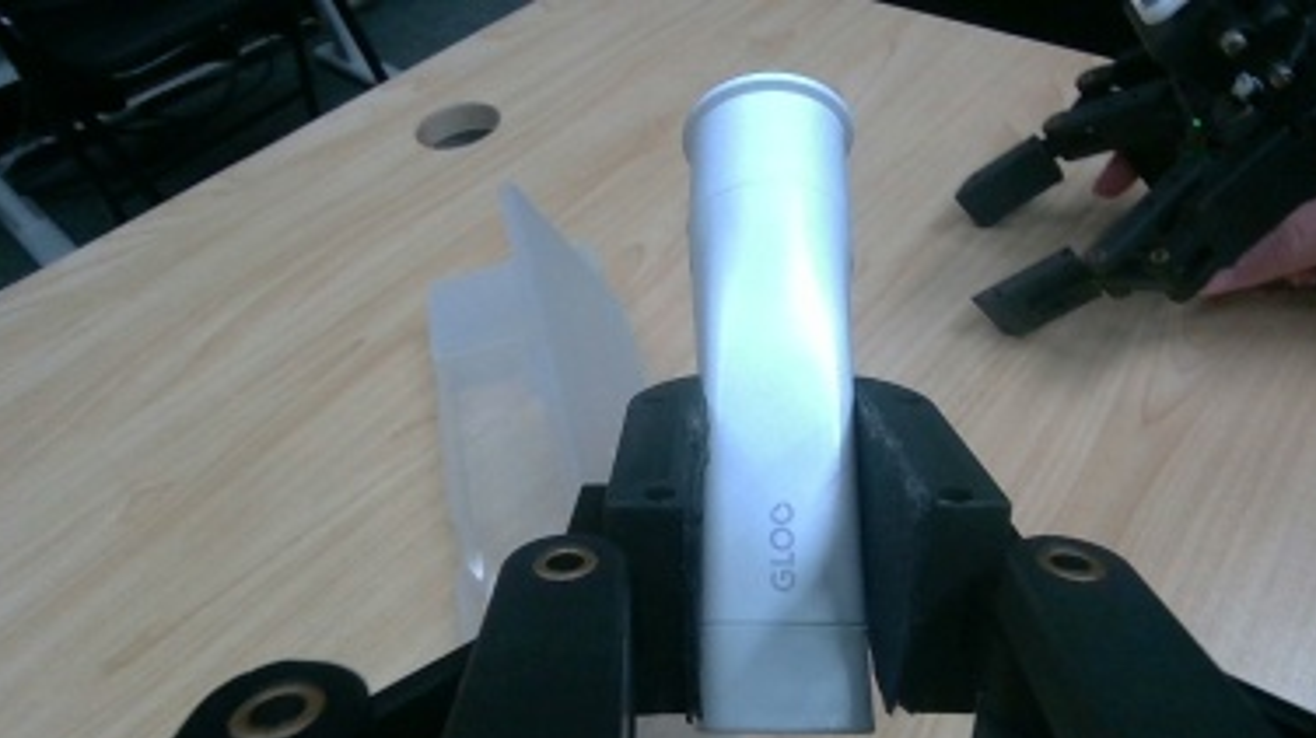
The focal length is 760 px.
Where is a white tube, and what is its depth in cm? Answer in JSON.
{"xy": [775, 403], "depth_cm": 10.0}
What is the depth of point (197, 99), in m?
1.557
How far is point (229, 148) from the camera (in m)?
1.415
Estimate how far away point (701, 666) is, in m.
0.090
